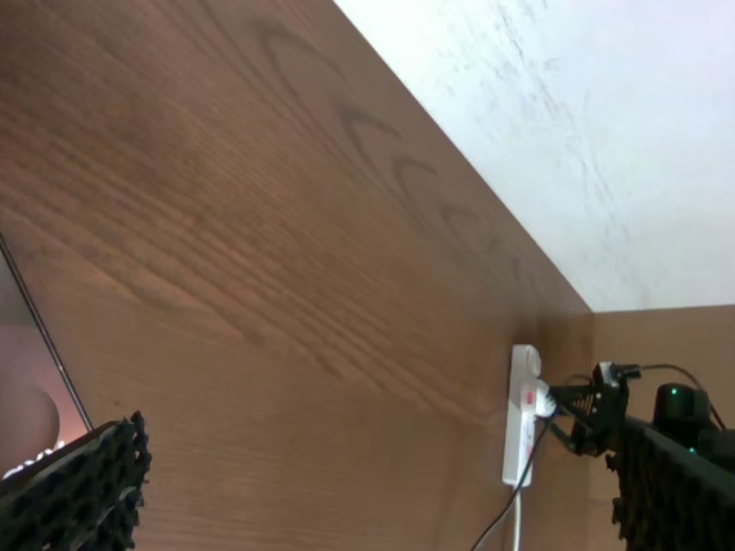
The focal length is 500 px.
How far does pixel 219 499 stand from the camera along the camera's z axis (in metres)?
0.359

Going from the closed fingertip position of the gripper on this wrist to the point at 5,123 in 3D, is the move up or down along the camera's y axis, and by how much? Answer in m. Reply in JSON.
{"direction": "up", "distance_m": 0.117}

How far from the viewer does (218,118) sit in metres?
0.387

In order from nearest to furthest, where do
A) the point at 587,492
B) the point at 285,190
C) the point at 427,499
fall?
the point at 285,190, the point at 427,499, the point at 587,492

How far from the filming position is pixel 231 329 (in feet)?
1.247

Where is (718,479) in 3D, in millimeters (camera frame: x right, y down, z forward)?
(50, 29, 68)

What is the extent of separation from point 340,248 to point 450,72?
25.2cm

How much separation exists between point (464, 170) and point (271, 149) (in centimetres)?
35.5

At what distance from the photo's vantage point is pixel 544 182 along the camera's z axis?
729mm

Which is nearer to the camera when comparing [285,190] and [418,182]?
[285,190]

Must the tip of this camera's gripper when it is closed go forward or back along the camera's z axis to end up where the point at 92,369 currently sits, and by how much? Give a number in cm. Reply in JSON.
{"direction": "forward", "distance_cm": 20.7}

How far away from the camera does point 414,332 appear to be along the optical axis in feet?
1.859

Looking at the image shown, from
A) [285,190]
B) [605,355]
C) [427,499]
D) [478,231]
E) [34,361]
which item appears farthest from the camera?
[605,355]

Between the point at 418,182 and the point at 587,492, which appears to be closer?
the point at 418,182

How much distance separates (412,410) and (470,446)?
0.485ft

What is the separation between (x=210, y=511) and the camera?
13.89 inches

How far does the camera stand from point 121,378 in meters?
0.315

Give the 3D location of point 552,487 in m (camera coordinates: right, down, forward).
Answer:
(0.326, 0.375, 0.857)

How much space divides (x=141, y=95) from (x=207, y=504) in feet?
0.931

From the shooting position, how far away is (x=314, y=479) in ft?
1.411

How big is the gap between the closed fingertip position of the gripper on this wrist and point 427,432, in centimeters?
50.3

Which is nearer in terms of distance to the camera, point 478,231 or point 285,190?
point 285,190

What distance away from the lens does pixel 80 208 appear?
305 mm

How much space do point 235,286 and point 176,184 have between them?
0.085 m

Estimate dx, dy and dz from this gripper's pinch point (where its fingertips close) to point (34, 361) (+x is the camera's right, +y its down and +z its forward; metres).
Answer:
(-0.180, 0.012, 0.176)

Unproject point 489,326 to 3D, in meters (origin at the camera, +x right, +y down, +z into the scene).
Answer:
(0.179, 0.075, 0.722)

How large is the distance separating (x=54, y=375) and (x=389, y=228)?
1.150ft
